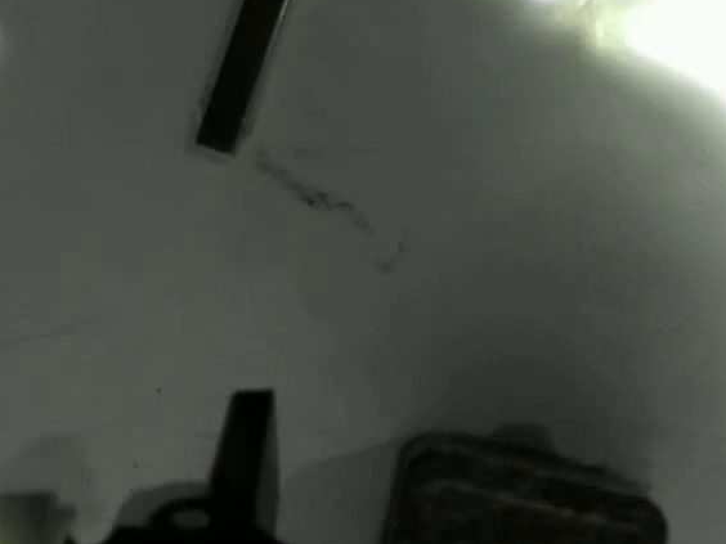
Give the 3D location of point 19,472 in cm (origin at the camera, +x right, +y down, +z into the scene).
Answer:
(-7.8, 4.6, 21.2)

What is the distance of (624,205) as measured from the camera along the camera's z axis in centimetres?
20.3

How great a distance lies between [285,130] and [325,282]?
0.04 m

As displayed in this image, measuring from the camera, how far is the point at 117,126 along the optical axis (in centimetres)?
22.0

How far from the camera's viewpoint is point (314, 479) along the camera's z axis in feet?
0.67

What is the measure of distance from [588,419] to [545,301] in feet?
0.09

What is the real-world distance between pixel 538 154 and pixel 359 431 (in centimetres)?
7.2

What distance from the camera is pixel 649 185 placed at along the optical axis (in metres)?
0.20

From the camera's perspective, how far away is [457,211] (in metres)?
0.21

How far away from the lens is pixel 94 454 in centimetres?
21.0

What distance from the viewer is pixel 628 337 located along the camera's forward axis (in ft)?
0.65

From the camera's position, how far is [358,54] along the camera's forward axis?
0.21m

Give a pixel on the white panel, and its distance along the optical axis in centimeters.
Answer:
(86,221), 21.8 centimeters

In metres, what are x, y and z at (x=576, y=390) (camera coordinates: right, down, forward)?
(0.045, 0.025, 0.199)

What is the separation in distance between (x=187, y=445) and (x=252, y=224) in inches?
2.03
